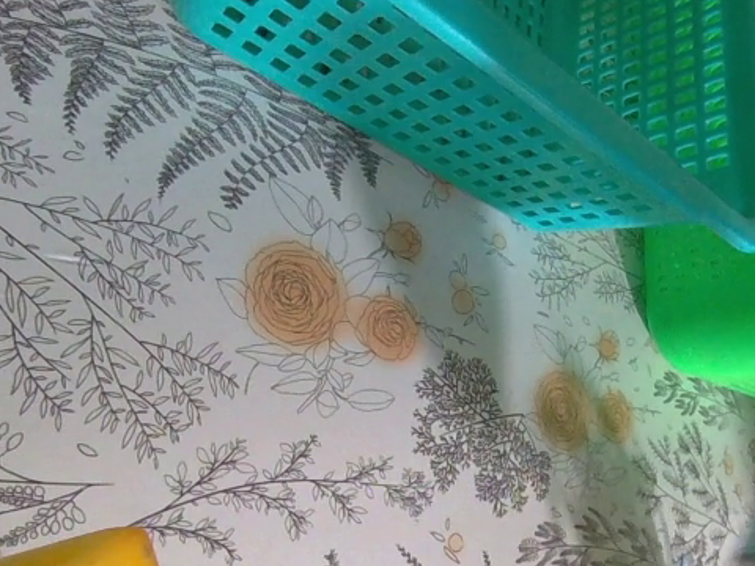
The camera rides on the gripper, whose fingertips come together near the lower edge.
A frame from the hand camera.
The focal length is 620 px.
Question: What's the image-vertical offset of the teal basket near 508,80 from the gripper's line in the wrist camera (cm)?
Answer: 6.1 cm up

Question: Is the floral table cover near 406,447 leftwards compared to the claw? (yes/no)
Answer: Yes

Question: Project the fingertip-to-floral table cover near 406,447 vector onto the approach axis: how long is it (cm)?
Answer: 12.7 cm

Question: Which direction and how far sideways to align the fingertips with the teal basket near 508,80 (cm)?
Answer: 1.3 cm right

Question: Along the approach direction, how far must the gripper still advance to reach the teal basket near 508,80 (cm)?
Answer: 10.3 cm

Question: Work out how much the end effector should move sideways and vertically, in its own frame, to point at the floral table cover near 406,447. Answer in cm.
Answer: 1.9 cm left, 7.4 cm down

